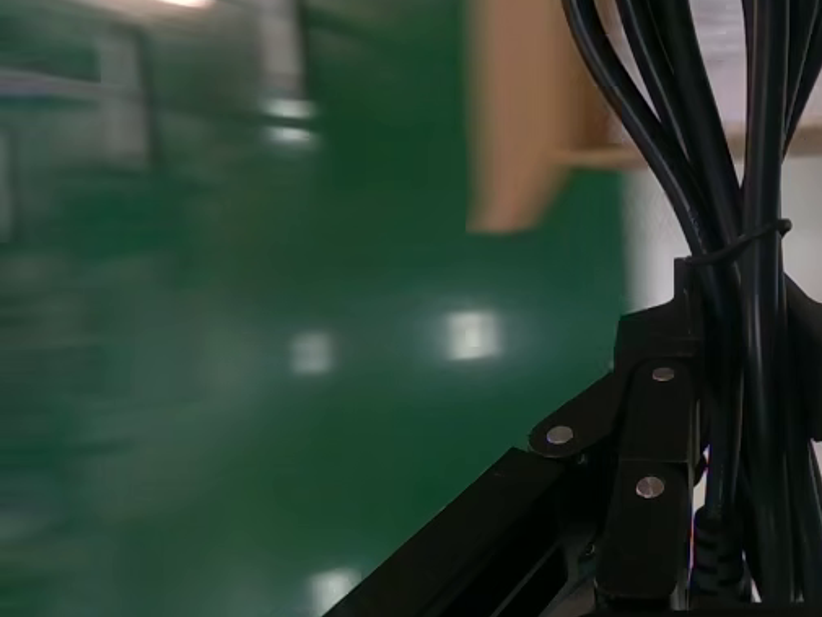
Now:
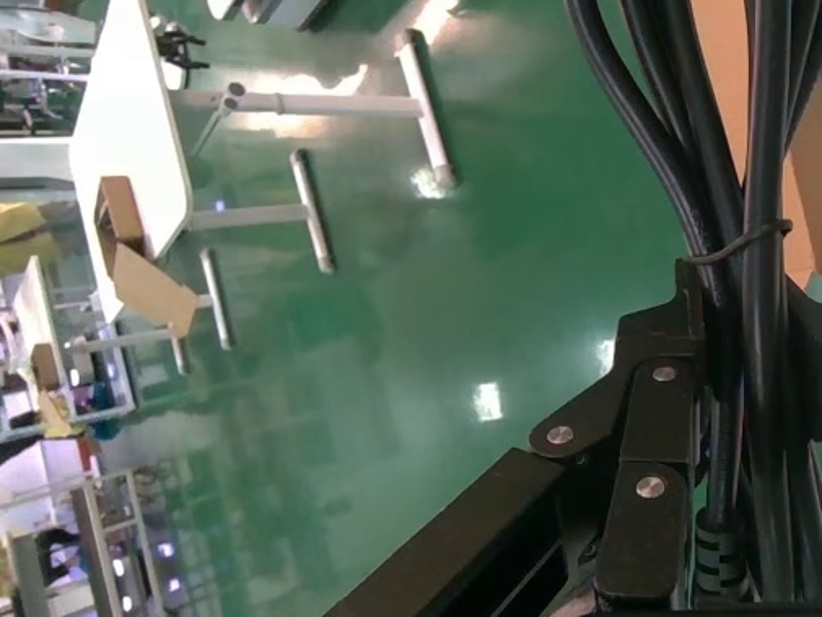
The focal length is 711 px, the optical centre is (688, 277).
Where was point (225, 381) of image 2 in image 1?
out of view
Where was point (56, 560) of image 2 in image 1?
out of view
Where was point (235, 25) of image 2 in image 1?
out of view
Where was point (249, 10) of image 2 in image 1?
out of view
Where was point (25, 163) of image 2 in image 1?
out of view
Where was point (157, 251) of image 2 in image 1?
out of view
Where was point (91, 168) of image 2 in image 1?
out of view
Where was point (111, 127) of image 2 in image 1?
out of view
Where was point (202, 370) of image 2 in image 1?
out of view
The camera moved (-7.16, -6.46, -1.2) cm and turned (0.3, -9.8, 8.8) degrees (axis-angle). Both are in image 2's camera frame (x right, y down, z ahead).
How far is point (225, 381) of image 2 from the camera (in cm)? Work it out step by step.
In image 1: out of view, so can't triangulate
Estimated depth ≈ 338.4 cm
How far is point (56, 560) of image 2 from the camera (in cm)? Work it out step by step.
In image 1: out of view, so can't triangulate
Estimated depth ≈ 560.1 cm
